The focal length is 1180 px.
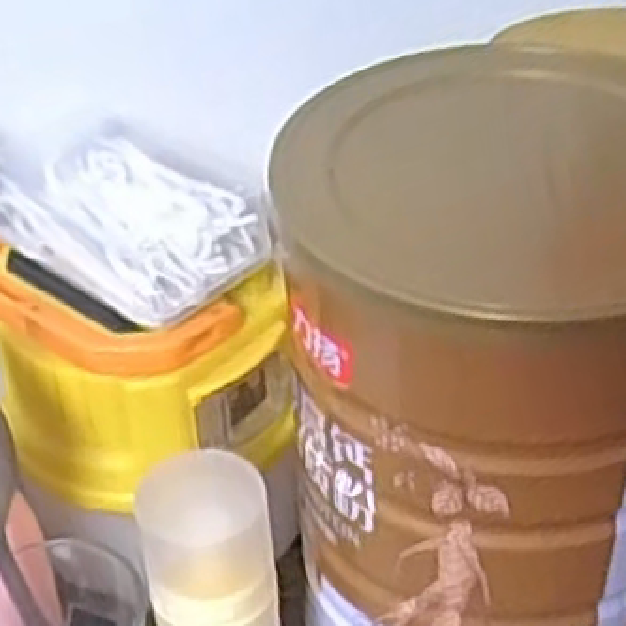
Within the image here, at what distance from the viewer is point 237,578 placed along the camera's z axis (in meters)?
0.31

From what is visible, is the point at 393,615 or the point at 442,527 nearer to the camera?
the point at 442,527

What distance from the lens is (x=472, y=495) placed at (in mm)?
299

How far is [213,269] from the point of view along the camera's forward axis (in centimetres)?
35.8

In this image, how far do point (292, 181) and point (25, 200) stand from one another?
0.10m

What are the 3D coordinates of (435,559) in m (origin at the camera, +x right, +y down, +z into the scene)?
(0.034, 0.067, 0.320)

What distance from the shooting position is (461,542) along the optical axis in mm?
313

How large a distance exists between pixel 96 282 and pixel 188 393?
43 mm

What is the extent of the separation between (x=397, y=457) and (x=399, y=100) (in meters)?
0.10

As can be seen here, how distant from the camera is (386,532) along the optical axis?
0.33 metres

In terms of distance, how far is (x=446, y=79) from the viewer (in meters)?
0.33

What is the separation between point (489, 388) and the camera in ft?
0.99

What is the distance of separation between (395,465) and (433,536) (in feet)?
0.08

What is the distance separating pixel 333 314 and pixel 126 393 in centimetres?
8.5

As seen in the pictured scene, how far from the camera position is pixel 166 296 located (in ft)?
1.15

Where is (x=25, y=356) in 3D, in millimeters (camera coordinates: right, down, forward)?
(-89, 14, 368)

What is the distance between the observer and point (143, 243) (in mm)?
359

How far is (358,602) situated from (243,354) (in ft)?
0.28

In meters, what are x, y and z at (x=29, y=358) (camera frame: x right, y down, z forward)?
(-0.088, 0.014, 0.368)
